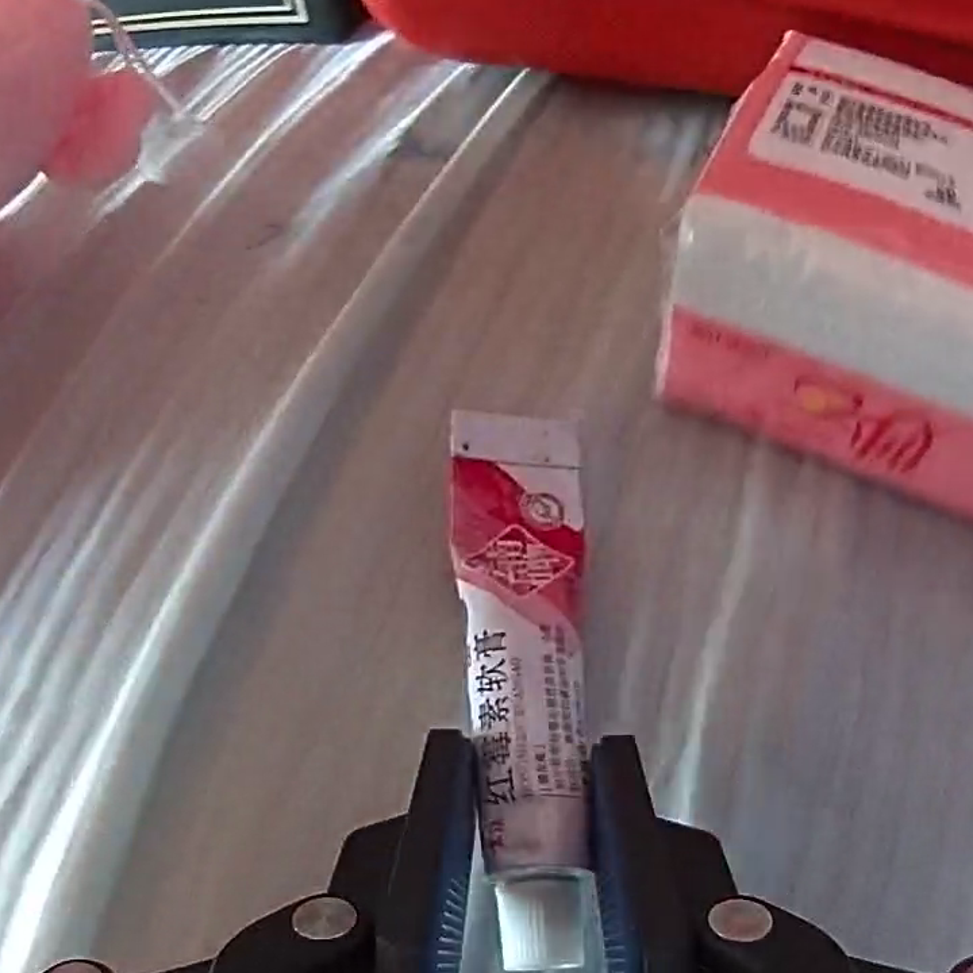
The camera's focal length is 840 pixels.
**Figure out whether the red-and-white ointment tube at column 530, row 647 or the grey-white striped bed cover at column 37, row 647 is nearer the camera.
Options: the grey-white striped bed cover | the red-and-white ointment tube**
the red-and-white ointment tube

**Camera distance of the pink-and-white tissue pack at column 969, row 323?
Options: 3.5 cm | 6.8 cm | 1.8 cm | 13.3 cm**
13.3 cm

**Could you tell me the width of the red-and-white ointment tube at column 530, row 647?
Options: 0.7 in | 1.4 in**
0.7 in

